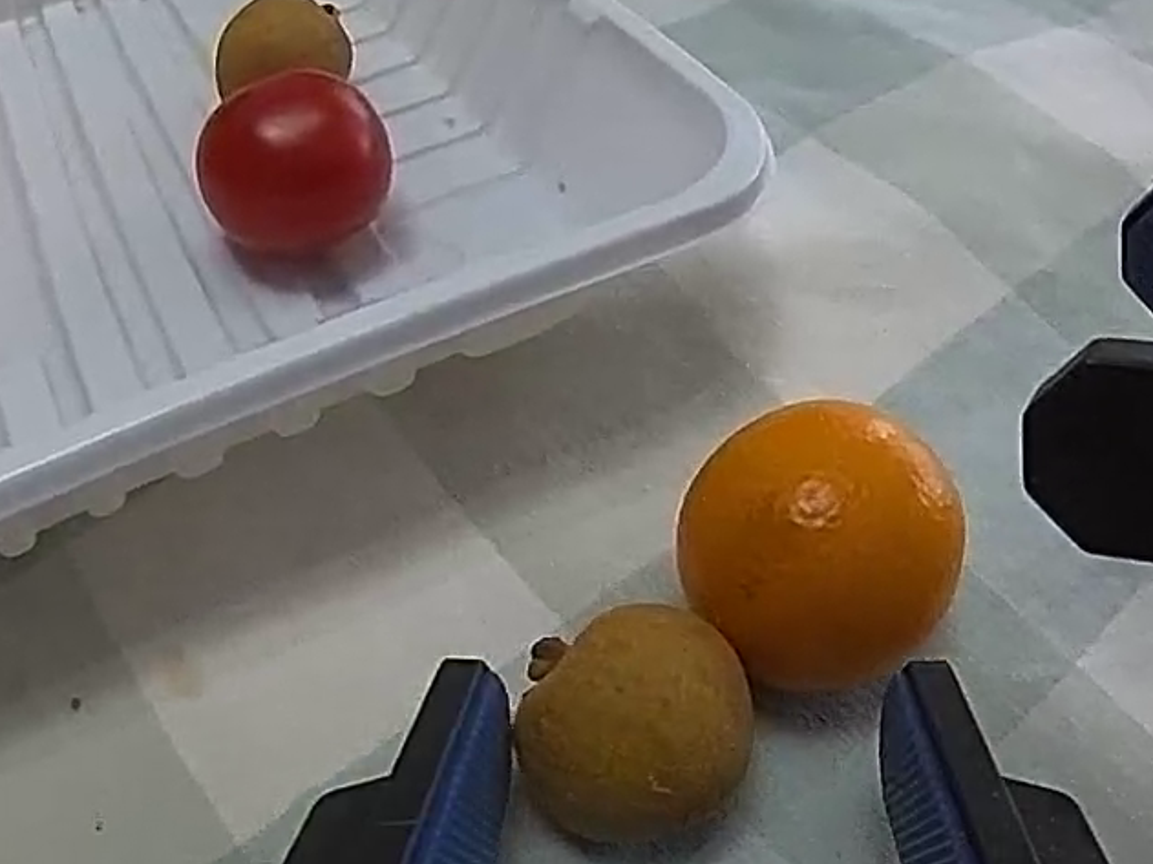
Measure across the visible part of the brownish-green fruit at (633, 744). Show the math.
Physical size ≈ 2.8 cm
Opposite edges: (633, 605), (633, 842)
Size in pixels = 842 - 605 = 237 px
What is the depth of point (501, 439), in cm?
17.6
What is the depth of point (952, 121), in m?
0.250
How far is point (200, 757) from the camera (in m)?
0.135
